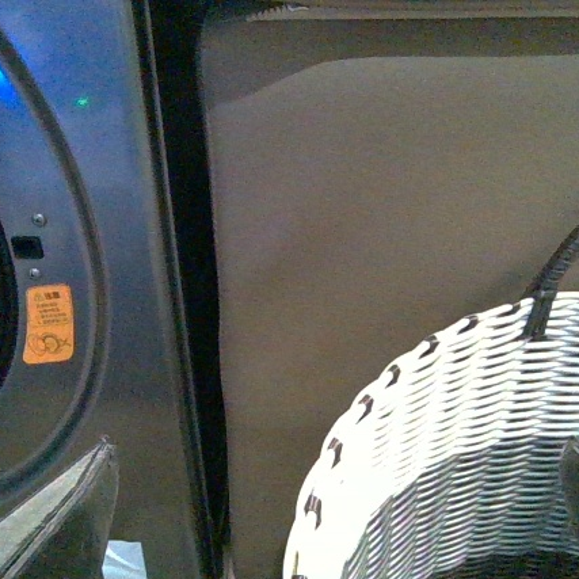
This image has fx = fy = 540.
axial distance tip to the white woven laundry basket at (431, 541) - 19.9 cm
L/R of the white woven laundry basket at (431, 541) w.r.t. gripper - Right
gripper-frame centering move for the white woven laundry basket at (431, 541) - Right 10.5 cm / down 27.3 cm
